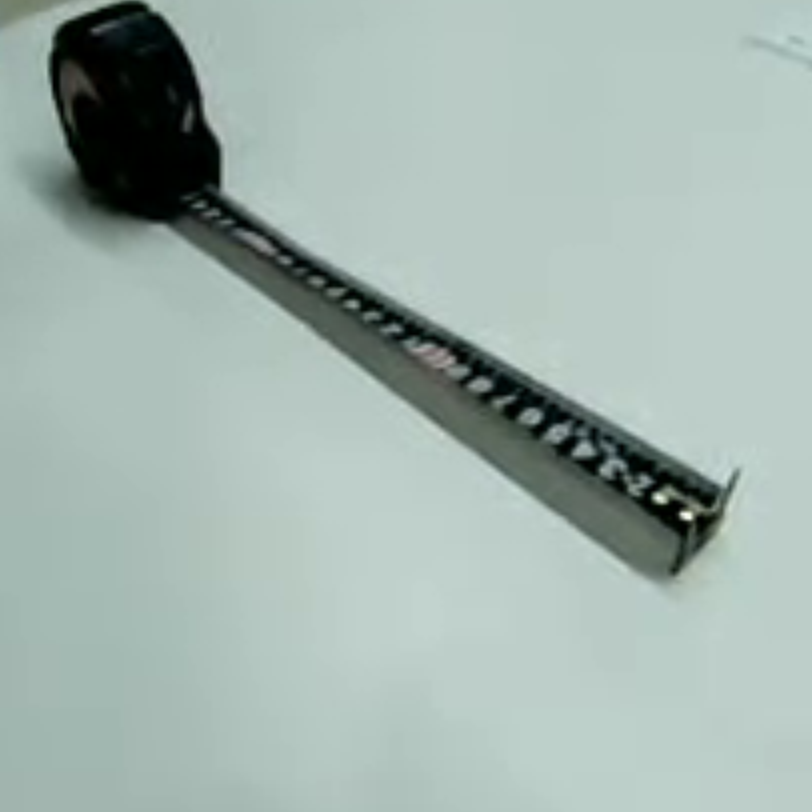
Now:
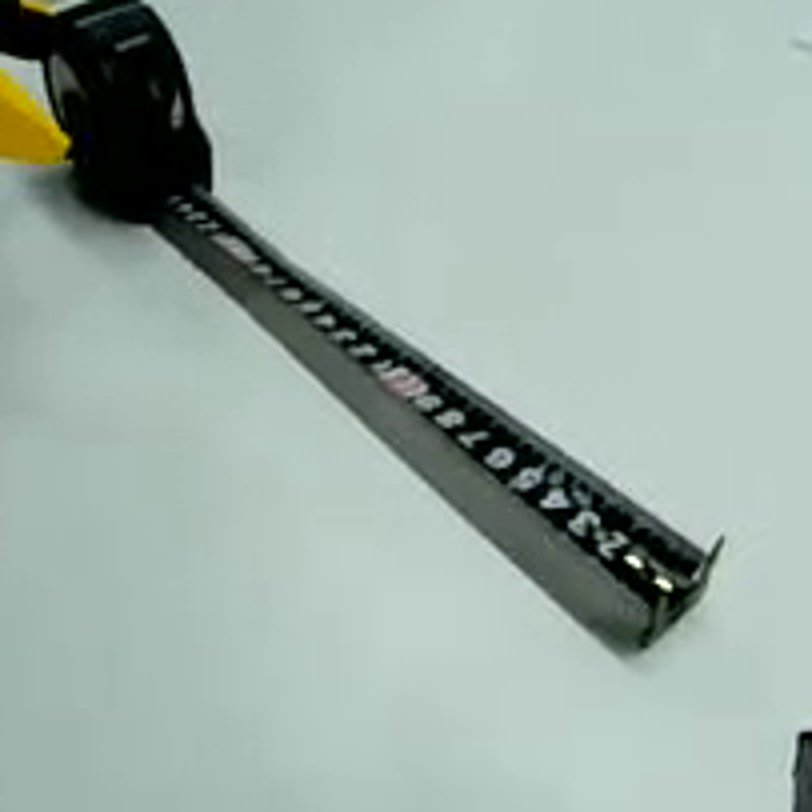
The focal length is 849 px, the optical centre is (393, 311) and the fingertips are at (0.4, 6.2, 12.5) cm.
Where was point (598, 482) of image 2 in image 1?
[621, 432]
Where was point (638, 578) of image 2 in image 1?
[665, 512]
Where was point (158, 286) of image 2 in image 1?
[178, 278]
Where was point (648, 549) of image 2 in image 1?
[672, 487]
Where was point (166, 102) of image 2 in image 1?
[181, 105]
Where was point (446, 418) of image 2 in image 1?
[476, 385]
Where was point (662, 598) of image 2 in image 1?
[688, 527]
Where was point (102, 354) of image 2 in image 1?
[126, 343]
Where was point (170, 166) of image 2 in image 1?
[181, 166]
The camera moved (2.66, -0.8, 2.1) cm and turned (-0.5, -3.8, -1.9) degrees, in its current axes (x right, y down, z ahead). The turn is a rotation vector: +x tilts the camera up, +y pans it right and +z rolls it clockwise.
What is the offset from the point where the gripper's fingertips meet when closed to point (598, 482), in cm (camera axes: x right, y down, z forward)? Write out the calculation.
Match in image 1: (621, 432)
Lens distortion: small
With the camera's turn undone = (621, 432) rotated by (0.5, 3.8, 1.9) degrees = (678, 435)
Disparity in x = 678 - 598 = 80 px
Pixels from centre = 678 - 393 = 285 px
Depth = (focal length * move right - pixels from centre * move ahead) / disparity = (849 * 2.66 - 285 * 2.1) / 80 = (2258.34 - 598.5) / 80 = 1659.84 / 80 = 20.7 cm
Right of the camera: about 5.2 cm
Down from the camera: about 4.3 cm
Offset = (right, down, depth) - fingertips = (5.2, 4.3, 20.7) - (0.4, 6.2, 12.5) = (4.8, -1.9, 8.2) cm
Between the fingers? no
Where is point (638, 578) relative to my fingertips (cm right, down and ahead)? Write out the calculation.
Match in image 1: (665, 512)
Lens distortion: large, but it has little effect on this depth
With the camera's turn undone = (665, 512) rotated by (0.5, 3.8, 1.9) degrees = (721, 519)
Disparity in x = 721 - 638 = 83 px
Pixels from centre = 721 - 393 = 328 px
Depth = (focal length * move right - pixels from centre * move ahead) / disparity = (849 * 2.66 - 328 * 2.1) / 83 = (2258.34 - 688.8) / 83 = 1569.54 / 83 = 18.9 cm
Right of the camera: about 5.8 cm
Down from the camera: about 6.3 cm
Offset = (right, down, depth) - fingertips = (5.8, 6.3, 18.9) - (0.4, 6.2, 12.5) = (5.4, 0.1, 6.4) cm
Between the fingers? no
